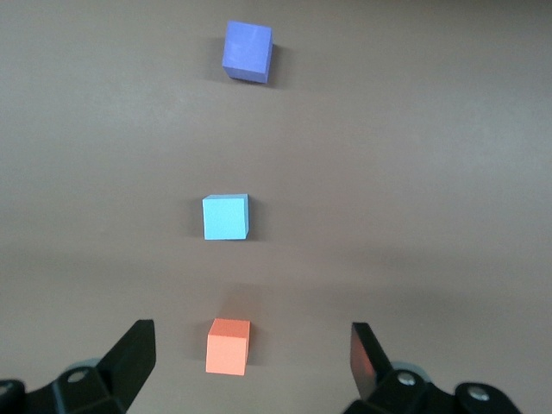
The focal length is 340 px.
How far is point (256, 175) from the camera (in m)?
0.527
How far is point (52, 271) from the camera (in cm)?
54.6
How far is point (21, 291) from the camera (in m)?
0.551
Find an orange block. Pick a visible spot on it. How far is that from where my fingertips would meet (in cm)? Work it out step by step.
Where the fingertips would meet: at (256, 329), depth ~ 16.4 cm
Orange block: at (228, 346), depth ~ 50.8 cm
Ahead = object depth - fingertip depth = 50.8 - 16.4 = 34.4 cm
Right of the fingertips ~ -6.4 cm
Down from the fingertips ~ 15.1 cm
Total distance = sqrt(ahead**2 + right**2 + down**2) = sqrt(34.4**2 + (-6.4)**2 + 15.1**2) = 38.1 cm
